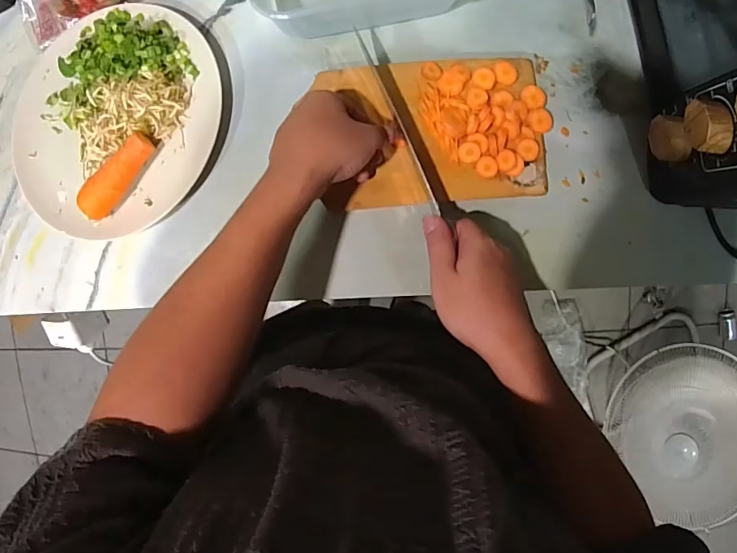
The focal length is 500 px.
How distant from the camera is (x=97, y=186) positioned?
16.44 inches

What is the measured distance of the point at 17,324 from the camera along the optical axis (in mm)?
1437

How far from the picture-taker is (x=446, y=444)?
287mm

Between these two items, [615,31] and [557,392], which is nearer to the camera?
[557,392]

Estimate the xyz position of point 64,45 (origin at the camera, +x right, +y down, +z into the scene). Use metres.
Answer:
(-0.329, -0.268, 0.438)

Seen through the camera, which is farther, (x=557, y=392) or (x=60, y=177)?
(x=60, y=177)

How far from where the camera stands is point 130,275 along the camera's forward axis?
0.472 m

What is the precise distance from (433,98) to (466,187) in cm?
8.7

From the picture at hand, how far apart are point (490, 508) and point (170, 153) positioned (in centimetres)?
41.5

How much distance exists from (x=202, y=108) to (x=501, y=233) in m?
0.308

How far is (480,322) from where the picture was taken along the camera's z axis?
360mm

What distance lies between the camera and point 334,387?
0.332m

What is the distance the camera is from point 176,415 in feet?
0.952

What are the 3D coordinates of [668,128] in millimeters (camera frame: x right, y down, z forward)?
(263, -131, 364)

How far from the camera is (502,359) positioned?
0.351m

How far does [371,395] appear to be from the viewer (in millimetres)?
321

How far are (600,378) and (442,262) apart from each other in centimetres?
121.6

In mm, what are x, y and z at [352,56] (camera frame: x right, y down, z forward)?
(-11, -214, 451)

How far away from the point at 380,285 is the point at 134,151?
0.880 feet

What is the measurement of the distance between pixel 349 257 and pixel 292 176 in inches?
5.59
